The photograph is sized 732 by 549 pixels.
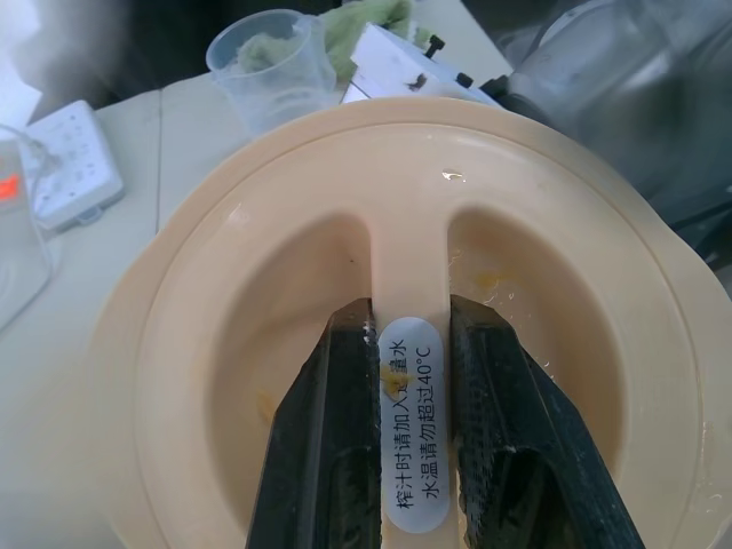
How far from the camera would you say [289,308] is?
0.355ft

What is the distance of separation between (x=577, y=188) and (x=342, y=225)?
0.056 metres

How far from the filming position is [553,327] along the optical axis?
107 mm

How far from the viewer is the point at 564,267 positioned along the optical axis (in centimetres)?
10.0

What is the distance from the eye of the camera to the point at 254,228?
4.03 inches

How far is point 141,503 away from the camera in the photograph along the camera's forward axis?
91 millimetres

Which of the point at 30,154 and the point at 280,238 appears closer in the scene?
the point at 280,238

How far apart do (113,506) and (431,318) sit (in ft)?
0.250

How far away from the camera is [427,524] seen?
0.082 m

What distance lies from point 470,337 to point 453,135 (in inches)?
2.15

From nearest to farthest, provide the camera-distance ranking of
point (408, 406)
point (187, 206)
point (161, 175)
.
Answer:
point (408, 406) < point (187, 206) < point (161, 175)

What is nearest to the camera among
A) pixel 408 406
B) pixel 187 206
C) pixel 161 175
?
pixel 408 406

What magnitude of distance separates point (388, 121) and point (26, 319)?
436mm

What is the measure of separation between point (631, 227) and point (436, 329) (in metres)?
0.055

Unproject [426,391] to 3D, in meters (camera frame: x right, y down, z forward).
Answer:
(0.011, 0.021, 0.083)

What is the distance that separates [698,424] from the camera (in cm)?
9.2

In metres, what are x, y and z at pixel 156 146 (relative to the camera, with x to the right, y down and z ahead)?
(-0.237, -0.148, 0.509)

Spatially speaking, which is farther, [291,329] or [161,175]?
[161,175]

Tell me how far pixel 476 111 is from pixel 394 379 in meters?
0.069

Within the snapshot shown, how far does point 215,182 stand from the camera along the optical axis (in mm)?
107

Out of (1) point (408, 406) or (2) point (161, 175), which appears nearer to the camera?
(1) point (408, 406)

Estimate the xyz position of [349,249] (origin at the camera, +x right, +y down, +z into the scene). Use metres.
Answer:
(-0.004, -0.006, 0.105)

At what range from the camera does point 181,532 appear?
89 millimetres
